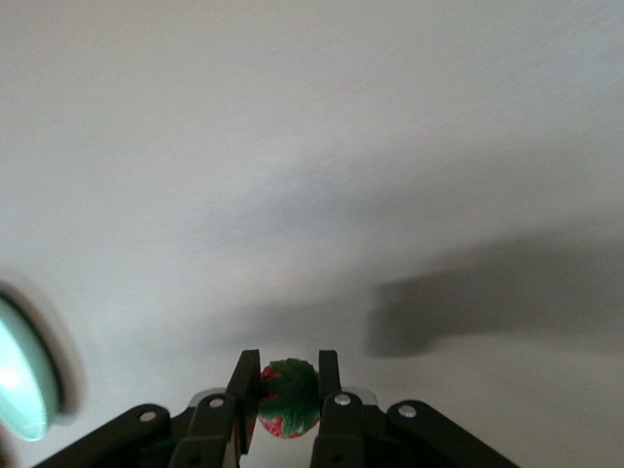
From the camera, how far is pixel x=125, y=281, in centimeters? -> 29.5 cm
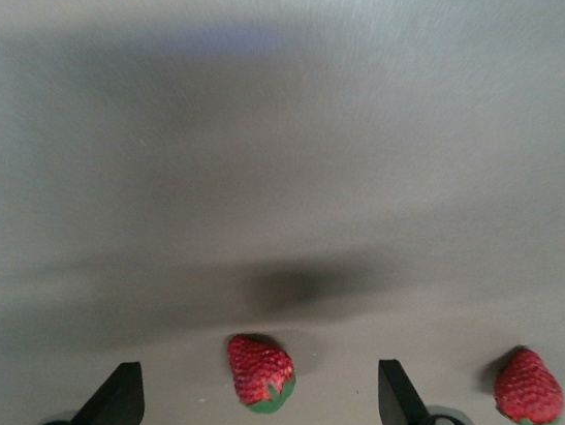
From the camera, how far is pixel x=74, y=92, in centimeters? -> 15.2 cm
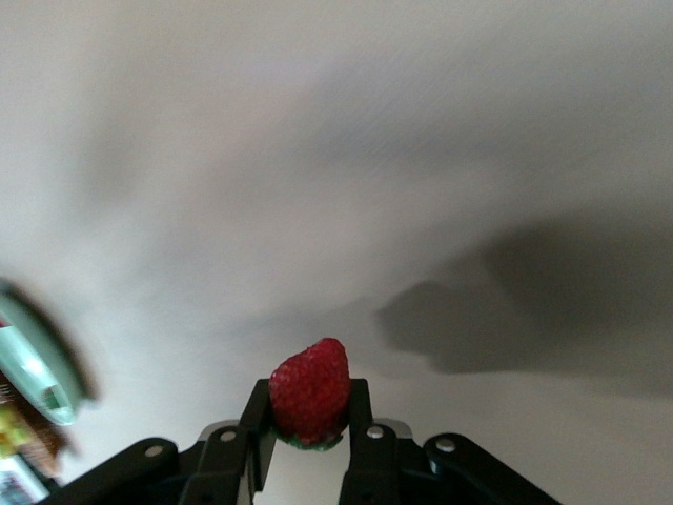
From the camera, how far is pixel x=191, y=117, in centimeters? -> 17.6 cm
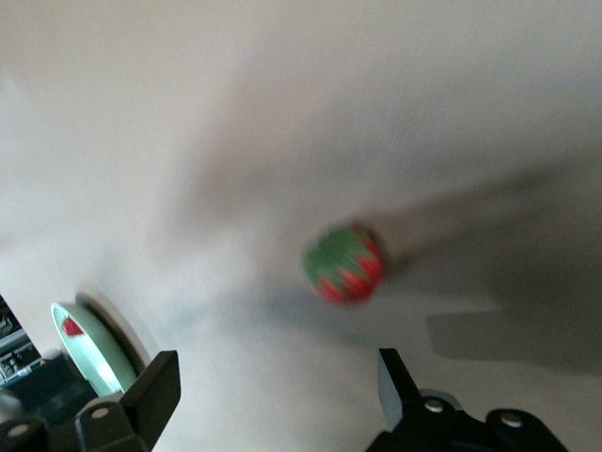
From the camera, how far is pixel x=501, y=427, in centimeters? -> 9.5 cm
